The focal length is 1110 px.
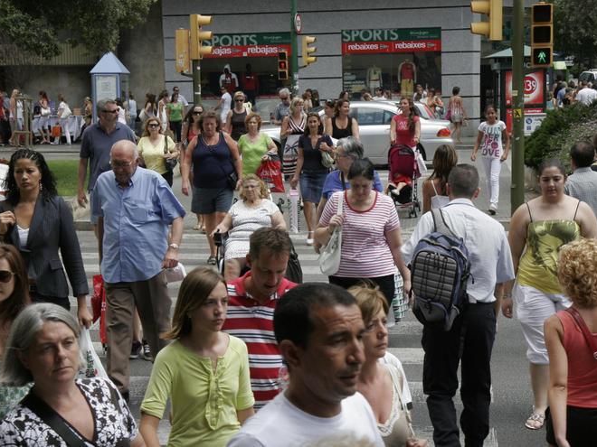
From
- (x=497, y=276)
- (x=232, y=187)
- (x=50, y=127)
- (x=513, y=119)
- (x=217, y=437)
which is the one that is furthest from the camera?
(x=50, y=127)

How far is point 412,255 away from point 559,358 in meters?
2.09

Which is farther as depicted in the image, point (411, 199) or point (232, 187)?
point (411, 199)

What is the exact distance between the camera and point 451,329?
6556mm

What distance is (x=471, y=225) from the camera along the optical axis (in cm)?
663

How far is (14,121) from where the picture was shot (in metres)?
34.6

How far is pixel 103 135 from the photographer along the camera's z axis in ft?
36.9

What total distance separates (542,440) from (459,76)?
30.8 m

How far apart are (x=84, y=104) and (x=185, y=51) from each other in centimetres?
1483

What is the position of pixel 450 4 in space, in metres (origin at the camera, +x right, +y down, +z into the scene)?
(5.05, -7.32, 36.91)

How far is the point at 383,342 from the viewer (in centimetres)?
449

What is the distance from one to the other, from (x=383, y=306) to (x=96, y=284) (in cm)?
439

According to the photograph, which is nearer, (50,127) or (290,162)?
(290,162)

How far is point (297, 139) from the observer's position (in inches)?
634

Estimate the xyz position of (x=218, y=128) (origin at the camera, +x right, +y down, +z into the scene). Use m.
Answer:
(-0.96, -1.13, 13.26)

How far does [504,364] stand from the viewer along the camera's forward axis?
29.8 feet

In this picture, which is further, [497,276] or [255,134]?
[255,134]

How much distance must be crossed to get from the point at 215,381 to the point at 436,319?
184 centimetres

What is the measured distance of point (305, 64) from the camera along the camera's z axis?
97.8 ft

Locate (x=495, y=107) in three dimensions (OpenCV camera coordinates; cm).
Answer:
(645, -383, 3633)

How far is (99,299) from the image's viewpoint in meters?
8.47

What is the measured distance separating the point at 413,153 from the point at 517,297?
32.4 feet

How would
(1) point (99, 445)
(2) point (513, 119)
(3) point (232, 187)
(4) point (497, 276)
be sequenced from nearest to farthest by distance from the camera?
(1) point (99, 445) < (4) point (497, 276) < (3) point (232, 187) < (2) point (513, 119)
